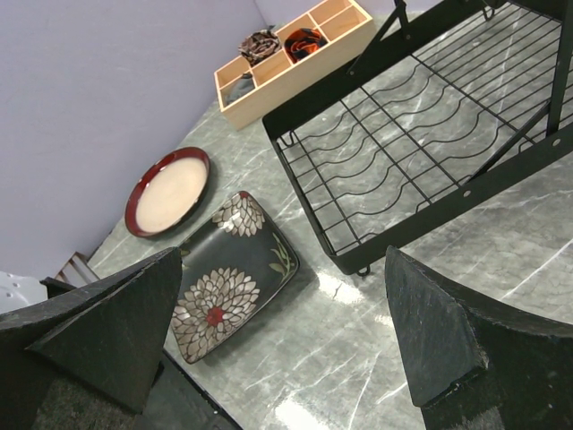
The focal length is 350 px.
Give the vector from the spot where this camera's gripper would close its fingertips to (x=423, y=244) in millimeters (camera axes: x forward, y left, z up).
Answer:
(251, -153, -16)

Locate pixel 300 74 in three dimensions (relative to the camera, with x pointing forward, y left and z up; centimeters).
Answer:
(62.9, -1.2, 24.9)

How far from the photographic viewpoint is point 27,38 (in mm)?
574

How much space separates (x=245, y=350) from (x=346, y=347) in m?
0.130

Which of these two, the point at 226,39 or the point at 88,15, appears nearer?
the point at 88,15

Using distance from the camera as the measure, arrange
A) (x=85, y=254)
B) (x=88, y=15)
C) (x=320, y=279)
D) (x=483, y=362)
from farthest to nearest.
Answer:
(x=85, y=254) > (x=88, y=15) > (x=320, y=279) > (x=483, y=362)

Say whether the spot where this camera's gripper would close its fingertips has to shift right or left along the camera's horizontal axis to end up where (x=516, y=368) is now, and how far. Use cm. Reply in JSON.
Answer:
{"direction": "right", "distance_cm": 4.3}

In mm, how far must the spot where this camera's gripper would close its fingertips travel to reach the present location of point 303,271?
310

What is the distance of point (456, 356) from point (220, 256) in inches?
18.33

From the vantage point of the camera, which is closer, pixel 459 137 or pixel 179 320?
pixel 459 137

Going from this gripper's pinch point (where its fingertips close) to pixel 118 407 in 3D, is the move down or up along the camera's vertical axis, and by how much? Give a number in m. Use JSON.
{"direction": "down", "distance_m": 0.036}

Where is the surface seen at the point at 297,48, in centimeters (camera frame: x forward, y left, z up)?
(64.4, -0.7, 30.3)

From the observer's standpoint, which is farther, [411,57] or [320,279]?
[411,57]

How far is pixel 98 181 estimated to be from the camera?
716 millimetres

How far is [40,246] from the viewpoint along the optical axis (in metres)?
0.676

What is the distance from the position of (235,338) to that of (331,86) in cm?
38.6

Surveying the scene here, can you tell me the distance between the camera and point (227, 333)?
1.418 ft

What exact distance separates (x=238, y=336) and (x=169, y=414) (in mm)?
123

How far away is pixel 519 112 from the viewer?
16.81 inches

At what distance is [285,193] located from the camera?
0.542 metres

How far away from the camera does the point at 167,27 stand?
0.729m

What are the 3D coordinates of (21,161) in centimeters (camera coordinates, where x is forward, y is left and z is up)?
(61.4, 48.1, 9.2)

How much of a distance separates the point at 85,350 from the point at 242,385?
1.210 feet

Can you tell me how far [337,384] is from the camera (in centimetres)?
36.3

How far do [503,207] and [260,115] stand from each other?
0.453 metres

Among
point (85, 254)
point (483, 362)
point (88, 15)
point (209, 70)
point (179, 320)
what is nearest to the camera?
point (483, 362)

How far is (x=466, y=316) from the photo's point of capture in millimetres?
77
